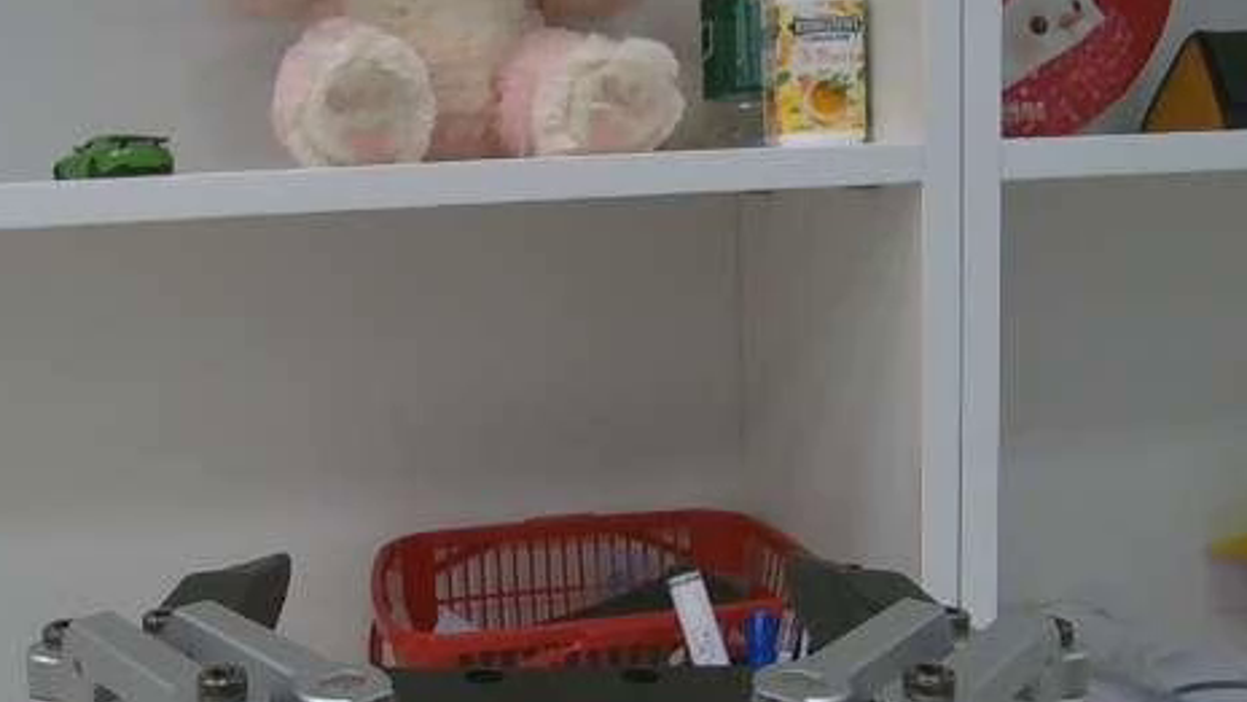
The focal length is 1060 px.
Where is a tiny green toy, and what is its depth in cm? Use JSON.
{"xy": [114, 154], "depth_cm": 50.4}
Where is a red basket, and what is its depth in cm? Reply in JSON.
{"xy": [509, 579], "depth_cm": 71.2}
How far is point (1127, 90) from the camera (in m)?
0.653
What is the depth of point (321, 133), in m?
0.473
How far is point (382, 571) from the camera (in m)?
0.644
